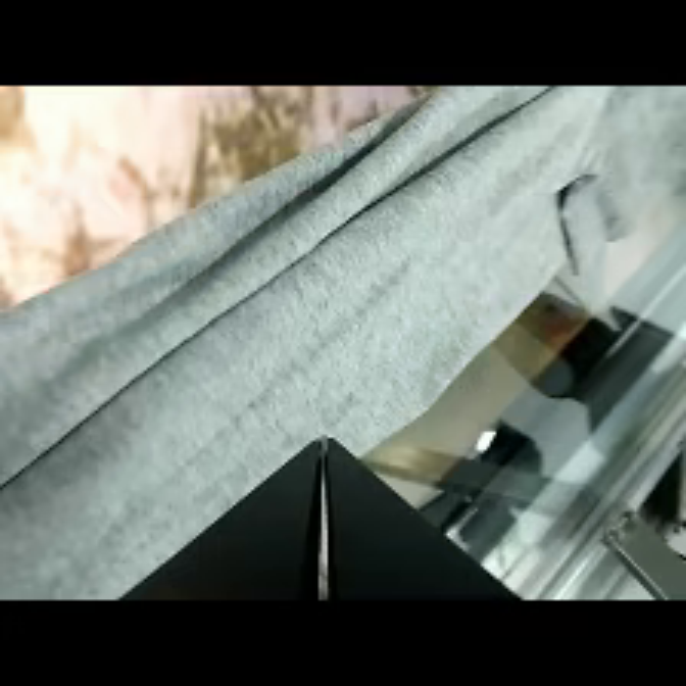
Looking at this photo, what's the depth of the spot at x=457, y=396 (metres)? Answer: I'd say 0.393m.
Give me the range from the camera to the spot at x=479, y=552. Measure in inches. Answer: It's about 19.0in away.
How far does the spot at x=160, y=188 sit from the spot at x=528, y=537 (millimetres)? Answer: It's about 398mm.
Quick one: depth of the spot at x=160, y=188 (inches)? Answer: Looks like 8.9in.
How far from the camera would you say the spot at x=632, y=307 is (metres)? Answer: Looks like 0.506m.
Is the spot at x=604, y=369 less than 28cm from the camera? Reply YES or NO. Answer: NO
